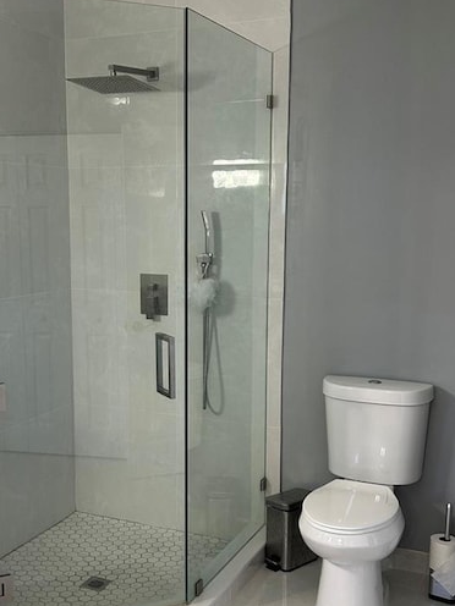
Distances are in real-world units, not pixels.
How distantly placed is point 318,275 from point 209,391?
748 millimetres

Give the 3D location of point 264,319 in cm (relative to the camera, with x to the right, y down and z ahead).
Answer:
(17, 8, 340)

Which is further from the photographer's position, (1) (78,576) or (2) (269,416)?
(2) (269,416)

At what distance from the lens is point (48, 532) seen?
8.87 ft

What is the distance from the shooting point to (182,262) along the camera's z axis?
2.71 metres

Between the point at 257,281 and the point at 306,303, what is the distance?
238 mm

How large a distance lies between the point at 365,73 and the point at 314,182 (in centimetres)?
48

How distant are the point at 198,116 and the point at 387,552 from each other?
1.75 m

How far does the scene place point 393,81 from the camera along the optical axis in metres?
3.11

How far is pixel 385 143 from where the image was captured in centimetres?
313

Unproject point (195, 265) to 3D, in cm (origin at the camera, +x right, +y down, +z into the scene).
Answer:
(-12, -14, 279)

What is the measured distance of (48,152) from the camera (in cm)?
256

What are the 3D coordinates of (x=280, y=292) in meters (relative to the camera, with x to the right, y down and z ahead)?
(0.24, -0.05, 3.36)

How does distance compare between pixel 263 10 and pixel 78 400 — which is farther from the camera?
pixel 263 10

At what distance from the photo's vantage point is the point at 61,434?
106 inches

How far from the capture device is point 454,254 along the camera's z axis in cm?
306

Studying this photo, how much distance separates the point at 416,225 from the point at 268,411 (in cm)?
107

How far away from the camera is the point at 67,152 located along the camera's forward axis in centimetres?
261

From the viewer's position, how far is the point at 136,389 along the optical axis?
280 cm

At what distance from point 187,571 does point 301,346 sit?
111 centimetres

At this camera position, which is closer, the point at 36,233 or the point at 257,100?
the point at 36,233
